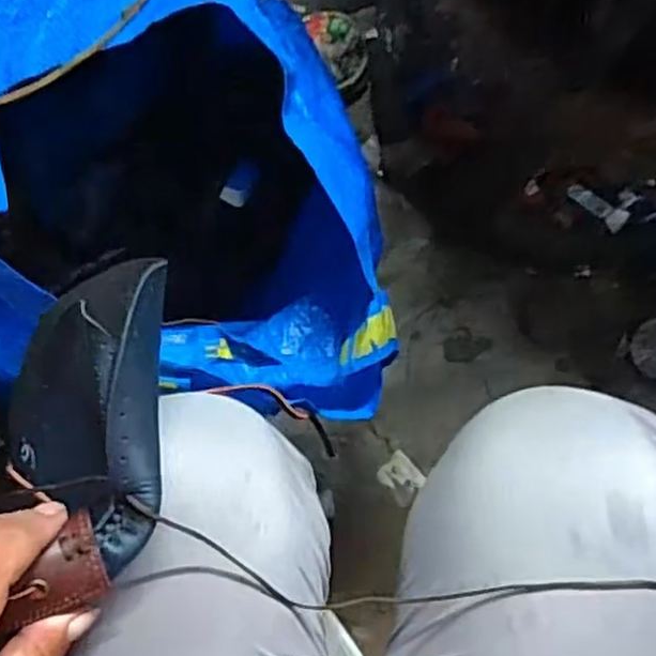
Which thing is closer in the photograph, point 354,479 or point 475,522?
point 475,522

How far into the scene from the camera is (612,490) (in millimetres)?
347

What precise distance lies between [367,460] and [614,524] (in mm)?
430

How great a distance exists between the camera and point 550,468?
13.95 inches

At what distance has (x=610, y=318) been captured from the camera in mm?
787

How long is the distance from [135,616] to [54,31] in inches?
14.66

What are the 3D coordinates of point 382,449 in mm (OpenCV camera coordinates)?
(54, 123, 761)

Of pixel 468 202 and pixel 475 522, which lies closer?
pixel 475 522

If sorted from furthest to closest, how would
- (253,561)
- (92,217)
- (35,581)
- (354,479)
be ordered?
1. (354,479)
2. (92,217)
3. (253,561)
4. (35,581)

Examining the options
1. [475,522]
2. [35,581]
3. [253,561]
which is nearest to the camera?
[35,581]

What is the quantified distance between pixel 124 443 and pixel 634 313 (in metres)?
0.622

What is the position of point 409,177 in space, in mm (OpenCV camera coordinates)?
(77, -144, 794)

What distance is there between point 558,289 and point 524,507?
0.476 m

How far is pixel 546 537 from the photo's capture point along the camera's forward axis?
13.59 inches

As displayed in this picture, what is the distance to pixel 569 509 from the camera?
0.344 m

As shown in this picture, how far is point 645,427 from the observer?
1.242 ft

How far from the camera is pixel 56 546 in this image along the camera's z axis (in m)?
0.275

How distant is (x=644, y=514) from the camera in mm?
346

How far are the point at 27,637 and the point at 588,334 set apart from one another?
65.5 centimetres

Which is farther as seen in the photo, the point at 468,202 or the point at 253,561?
the point at 468,202

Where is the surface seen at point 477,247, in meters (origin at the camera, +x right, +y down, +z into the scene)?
(0.146, -0.075, 0.800)

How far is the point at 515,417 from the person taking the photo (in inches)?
15.01

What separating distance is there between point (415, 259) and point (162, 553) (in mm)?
560
